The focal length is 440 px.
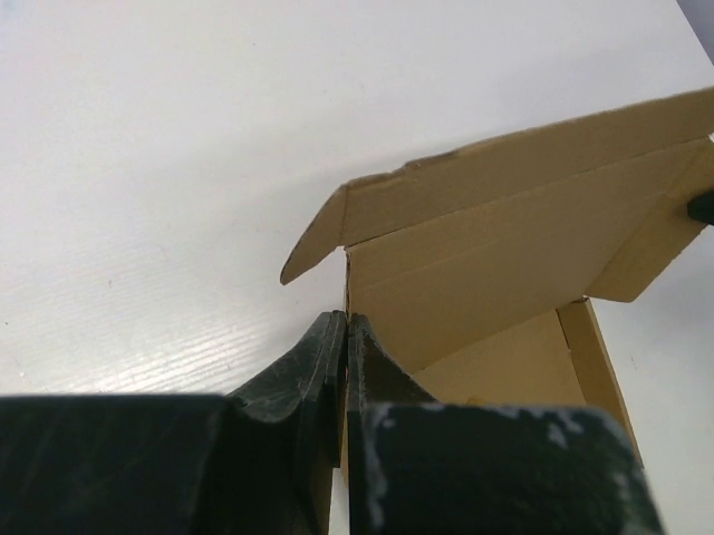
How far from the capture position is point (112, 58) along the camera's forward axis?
309 millimetres

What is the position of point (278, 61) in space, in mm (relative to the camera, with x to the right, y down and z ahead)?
(-64, -163, 341)

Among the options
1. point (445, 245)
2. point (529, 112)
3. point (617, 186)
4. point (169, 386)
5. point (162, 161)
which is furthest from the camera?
point (529, 112)

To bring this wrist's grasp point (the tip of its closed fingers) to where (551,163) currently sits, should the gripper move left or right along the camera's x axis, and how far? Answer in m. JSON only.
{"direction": "right", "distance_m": 0.076}

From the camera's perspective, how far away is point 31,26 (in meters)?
0.30

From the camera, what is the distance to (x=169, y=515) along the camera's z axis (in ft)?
0.10

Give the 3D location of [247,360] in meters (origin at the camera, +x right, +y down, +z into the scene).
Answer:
(-0.073, 0.059, 0.281)

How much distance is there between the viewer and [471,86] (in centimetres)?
38.3

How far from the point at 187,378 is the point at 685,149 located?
11.45 inches

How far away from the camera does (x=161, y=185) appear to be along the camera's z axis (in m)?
0.30

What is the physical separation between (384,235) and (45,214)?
24.6 cm

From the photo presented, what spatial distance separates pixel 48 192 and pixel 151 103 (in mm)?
91

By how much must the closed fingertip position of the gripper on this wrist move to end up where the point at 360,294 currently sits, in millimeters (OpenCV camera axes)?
(5, -7, 16)

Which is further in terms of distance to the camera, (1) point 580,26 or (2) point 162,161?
(1) point 580,26

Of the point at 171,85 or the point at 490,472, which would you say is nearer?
the point at 490,472

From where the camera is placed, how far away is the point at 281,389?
0.08 m

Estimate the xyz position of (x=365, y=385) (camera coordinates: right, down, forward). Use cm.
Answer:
(0.1, 2.2, 8.4)

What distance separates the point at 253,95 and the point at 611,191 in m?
0.26

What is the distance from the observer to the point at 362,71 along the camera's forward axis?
35.8cm

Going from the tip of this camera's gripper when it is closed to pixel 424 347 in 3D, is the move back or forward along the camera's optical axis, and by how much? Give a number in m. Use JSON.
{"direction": "forward", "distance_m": 0.105}

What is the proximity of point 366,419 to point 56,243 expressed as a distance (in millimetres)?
306

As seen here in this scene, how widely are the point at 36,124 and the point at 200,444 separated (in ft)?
1.12

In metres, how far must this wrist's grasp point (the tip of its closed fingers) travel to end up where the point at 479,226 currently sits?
0.06

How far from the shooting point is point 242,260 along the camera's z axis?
0.30 meters

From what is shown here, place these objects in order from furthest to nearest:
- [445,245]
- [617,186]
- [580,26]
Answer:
[580,26]
[617,186]
[445,245]

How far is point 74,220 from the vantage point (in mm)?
277

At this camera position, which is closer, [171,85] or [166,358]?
[166,358]
